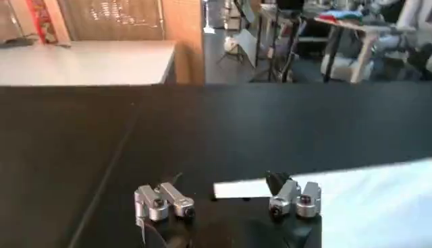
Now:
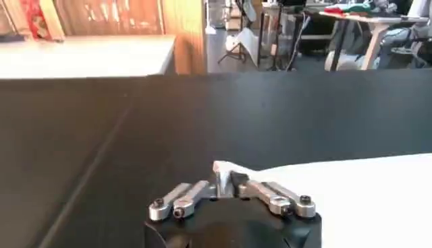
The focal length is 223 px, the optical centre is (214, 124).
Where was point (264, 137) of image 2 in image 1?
[250, 144]
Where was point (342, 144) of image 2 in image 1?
[314, 152]
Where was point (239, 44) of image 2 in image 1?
[238, 45]
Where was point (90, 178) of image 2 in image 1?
[108, 177]
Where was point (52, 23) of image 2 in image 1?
[59, 28]
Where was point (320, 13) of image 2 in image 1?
[315, 19]
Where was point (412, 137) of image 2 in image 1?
[372, 146]
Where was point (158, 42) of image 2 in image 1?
[160, 50]
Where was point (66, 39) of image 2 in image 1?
[73, 45]
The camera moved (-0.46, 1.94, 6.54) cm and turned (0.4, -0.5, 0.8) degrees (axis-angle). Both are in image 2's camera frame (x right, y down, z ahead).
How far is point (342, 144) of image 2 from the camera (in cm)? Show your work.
Same point in image 1: (314, 152)
Lens distortion: small
Without the rotation = (314, 152) rotated by (-0.4, 0.5, -0.8) degrees = (317, 152)
Parallax in x = 317 - 342 = -25 px
Pixels from centre = 317 - 214 = 103 px
Depth = (focal length · move right - pixels from centre · move ahead) / parallax = (223 · (-0.46) - 103 · 6.54) / (-25) = (-102.58 - 673.62) / (-25) = -776.2 / (-25) = 31.0 cm
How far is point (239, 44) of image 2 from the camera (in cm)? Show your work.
Same point in image 1: (238, 45)
Lens distortion: small
Without the rotation = (238, 45) rotated by (-0.4, 0.5, -0.8) degrees = (239, 46)
Parallax in y = 46 - 44 = 2 px, too small to triangulate
Depth ≈ 353.7 cm
